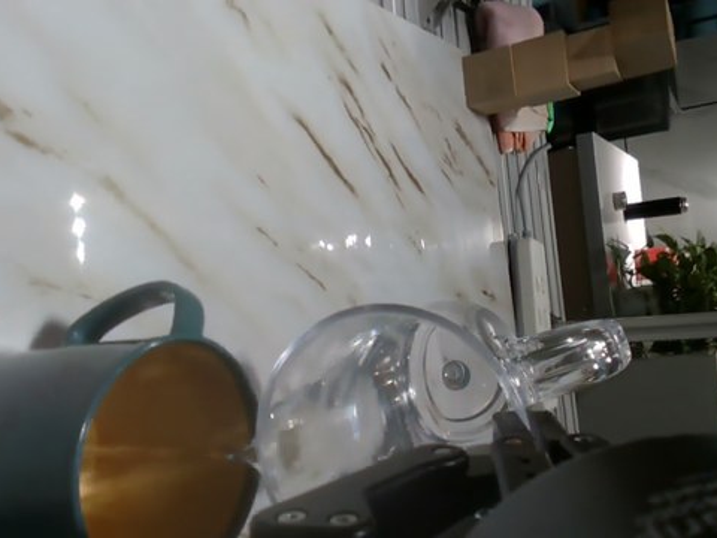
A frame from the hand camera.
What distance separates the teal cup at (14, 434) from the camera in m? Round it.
0.2 m
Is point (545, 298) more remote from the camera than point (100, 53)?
yes
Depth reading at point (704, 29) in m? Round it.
3.4 m
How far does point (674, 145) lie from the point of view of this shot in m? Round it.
3.4 m
